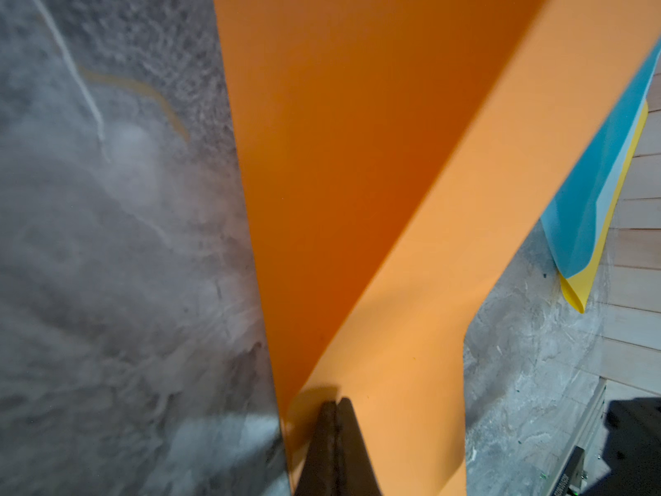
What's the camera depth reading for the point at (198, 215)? 2.6 in
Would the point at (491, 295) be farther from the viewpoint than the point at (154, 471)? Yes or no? yes
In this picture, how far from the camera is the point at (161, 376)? 2.5 in
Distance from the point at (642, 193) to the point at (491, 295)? 21.0 in
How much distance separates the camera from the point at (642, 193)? 18.0 in
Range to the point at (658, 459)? 4.6 in
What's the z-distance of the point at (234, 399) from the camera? 2.9 in
